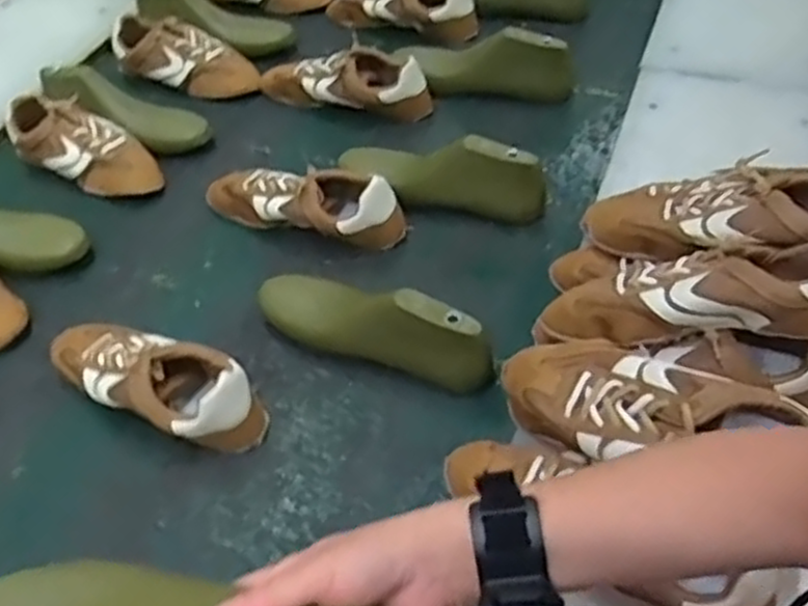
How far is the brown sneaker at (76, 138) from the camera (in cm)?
107.1
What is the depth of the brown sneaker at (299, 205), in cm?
97.7
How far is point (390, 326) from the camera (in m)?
0.78
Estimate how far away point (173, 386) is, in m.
0.76
